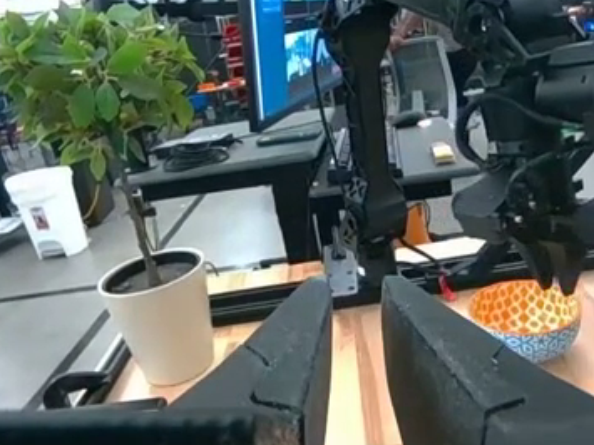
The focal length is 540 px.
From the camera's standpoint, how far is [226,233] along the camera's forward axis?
3.571 metres

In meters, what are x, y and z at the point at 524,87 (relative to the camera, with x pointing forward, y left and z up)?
(0.439, -0.188, 0.111)

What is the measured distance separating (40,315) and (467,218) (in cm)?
298.0

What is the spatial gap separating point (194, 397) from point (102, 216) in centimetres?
449.9

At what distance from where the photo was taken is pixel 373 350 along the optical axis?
0.685 m

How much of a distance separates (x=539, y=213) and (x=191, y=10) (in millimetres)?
1137

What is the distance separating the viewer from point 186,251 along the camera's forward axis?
0.733m

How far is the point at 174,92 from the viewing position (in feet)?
2.035

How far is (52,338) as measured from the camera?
8.846ft

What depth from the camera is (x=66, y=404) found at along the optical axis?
67.5 centimetres

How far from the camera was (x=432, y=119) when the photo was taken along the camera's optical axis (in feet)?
5.620

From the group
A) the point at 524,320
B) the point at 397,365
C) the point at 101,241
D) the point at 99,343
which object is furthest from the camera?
the point at 101,241

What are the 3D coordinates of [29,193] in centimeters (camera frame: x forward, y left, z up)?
(362.3, 178.1, 19.7)

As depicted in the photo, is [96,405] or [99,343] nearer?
[96,405]

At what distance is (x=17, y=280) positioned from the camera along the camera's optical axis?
3.523 meters

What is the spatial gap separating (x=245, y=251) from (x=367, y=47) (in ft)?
8.518

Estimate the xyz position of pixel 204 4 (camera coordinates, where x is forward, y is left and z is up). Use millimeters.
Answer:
(1352, 232, 552)

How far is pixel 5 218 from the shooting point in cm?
436.4

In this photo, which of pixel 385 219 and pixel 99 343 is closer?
pixel 385 219

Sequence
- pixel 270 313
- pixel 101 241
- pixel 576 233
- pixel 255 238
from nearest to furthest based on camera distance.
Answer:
1. pixel 576 233
2. pixel 270 313
3. pixel 255 238
4. pixel 101 241

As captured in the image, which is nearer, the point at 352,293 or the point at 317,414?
the point at 317,414

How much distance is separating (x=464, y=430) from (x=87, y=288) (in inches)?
133.29

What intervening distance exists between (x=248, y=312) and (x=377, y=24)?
1.469 feet
